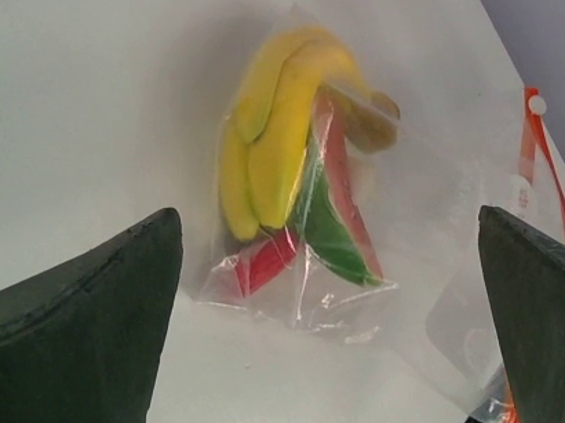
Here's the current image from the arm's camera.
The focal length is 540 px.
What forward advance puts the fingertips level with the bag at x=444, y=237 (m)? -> 0.087 m.
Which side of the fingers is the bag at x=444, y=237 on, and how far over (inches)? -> Right: 2.6 in.
